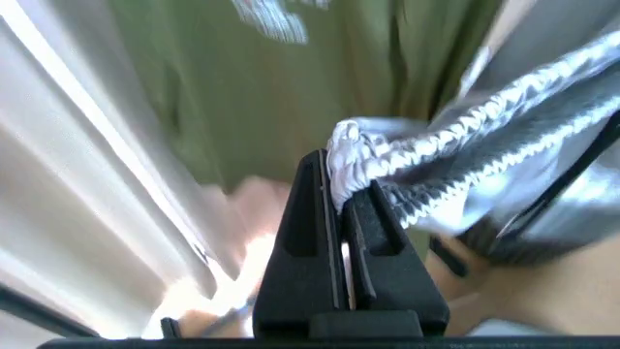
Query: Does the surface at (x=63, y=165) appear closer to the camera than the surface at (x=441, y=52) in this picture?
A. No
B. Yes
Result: A. No
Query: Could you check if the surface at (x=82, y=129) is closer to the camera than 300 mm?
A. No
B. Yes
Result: A. No
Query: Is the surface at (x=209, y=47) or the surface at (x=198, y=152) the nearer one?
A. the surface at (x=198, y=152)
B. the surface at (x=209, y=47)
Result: B. the surface at (x=209, y=47)
